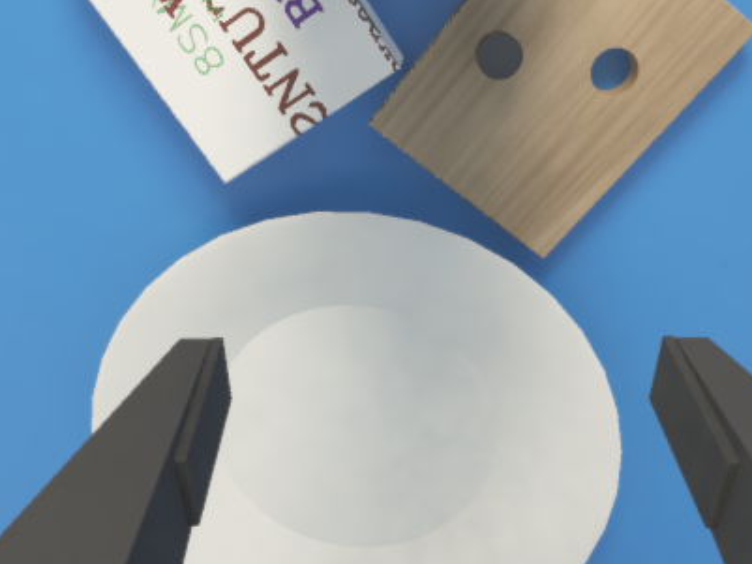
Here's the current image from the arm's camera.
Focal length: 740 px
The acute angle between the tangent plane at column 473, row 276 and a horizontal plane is 25 degrees.
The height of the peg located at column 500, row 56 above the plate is 1.0 centimeters.
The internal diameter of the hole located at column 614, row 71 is 1.4 centimeters.
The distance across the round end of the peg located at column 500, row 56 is 1.3 centimeters.
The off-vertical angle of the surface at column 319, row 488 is 90 degrees.
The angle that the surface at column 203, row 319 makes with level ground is 25 degrees.
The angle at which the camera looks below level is 66 degrees.
